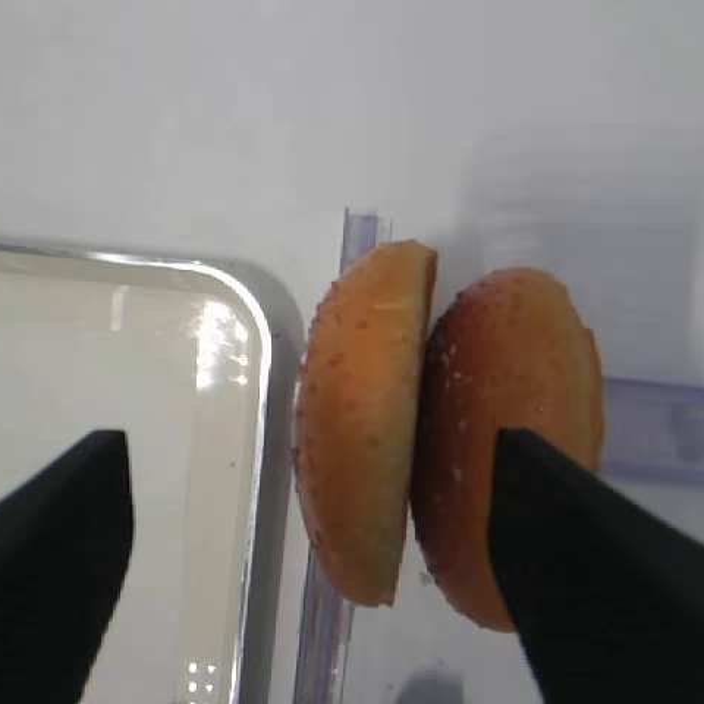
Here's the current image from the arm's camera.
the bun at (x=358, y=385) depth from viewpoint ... 5.9 inches
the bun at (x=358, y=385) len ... 3.2 inches
